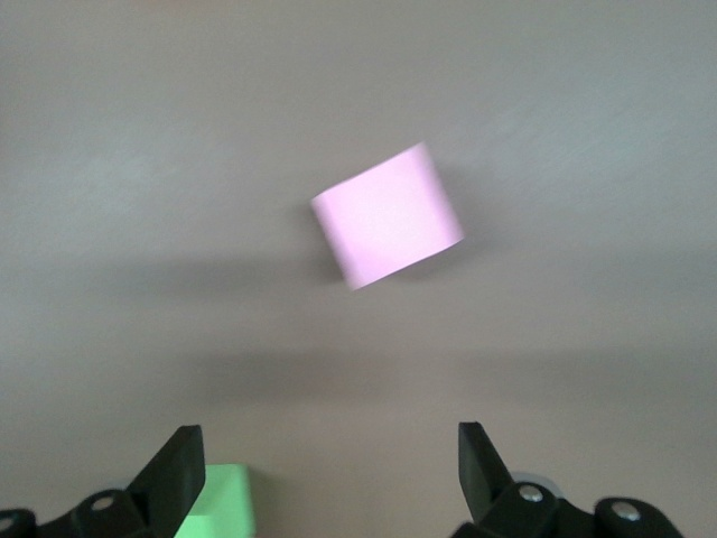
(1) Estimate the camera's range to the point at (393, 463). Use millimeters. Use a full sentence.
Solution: The camera is separated from the point at (393, 463) by 326 mm.
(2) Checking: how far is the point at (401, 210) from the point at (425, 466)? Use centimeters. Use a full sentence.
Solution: The point at (425, 466) lies at a distance from the point at (401, 210) of about 20.1 cm.
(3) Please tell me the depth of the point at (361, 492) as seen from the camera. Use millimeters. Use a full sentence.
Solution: From the lens, the point at (361, 492) is about 331 mm away.
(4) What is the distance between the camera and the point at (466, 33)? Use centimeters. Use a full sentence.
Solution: Seen from the camera, the point at (466, 33) lies at a depth of 28.1 cm.
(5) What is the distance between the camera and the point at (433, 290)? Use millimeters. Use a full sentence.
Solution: Along the camera's viewing axis, the point at (433, 290) is 306 mm out.
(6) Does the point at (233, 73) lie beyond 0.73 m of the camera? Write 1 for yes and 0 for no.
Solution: 0
